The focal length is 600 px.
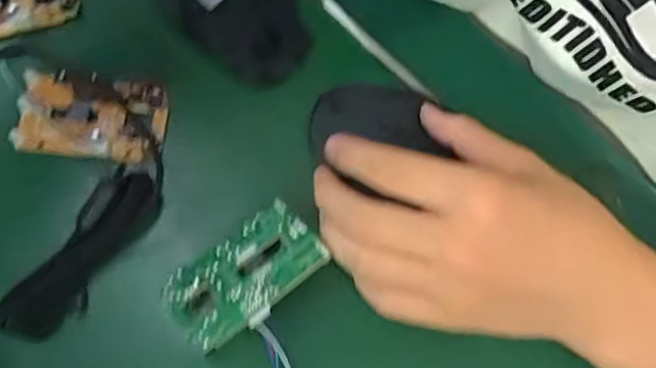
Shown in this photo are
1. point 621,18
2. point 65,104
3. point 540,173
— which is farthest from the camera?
point 65,104

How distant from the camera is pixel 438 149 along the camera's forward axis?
1.084 ft

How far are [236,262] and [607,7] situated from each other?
0.650ft

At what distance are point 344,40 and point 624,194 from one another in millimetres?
175

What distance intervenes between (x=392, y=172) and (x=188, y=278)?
0.113m

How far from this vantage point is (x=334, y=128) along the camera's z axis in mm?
335

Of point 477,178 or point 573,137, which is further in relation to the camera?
point 573,137

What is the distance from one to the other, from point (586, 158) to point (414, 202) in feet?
0.400

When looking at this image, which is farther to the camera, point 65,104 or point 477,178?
point 65,104

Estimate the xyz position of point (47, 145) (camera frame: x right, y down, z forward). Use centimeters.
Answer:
(-15.4, -2.1, 31.5)

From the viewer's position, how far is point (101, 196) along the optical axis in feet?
0.947

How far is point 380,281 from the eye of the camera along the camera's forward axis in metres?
0.279

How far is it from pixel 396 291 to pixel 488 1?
0.595ft

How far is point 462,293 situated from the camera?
27.6 centimetres

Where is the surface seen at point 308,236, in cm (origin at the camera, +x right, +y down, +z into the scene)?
(-1.0, 2.6, 29.3)

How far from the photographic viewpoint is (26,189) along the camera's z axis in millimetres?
343

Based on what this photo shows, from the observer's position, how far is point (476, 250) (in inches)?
10.37

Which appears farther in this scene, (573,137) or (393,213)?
(573,137)

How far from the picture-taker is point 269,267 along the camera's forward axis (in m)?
0.287

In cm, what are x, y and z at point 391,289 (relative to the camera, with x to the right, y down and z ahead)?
(2.9, 4.9, 27.9)

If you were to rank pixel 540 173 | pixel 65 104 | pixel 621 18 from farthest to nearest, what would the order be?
1. pixel 65 104
2. pixel 540 173
3. pixel 621 18

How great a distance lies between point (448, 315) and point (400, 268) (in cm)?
3.5

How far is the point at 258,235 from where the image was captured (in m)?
0.299
